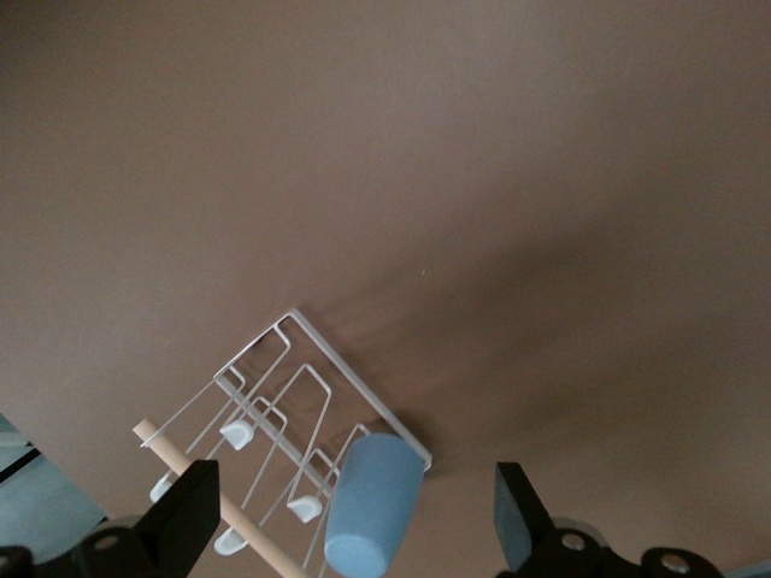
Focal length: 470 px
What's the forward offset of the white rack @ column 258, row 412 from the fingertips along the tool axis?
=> ~36.0 cm
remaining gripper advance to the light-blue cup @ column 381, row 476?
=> ~23.2 cm
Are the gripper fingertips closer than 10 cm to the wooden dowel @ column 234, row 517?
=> no
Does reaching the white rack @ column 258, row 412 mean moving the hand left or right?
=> left
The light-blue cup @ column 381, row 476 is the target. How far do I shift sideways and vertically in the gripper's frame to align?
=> right: 0.3 cm, then down: 11.7 cm
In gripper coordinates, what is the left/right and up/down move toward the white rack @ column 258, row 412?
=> left: 14.0 cm, then down: 10.5 cm
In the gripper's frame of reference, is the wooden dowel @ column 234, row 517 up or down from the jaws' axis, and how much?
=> down: 12.5 cm
